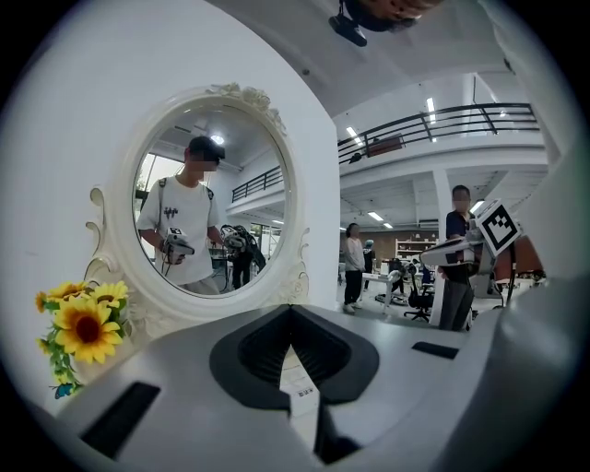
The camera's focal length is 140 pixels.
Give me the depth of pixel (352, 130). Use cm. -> 359
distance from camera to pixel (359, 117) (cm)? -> 311
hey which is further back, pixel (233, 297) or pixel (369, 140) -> pixel (369, 140)
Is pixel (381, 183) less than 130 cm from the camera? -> No
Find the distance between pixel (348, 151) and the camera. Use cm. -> 298
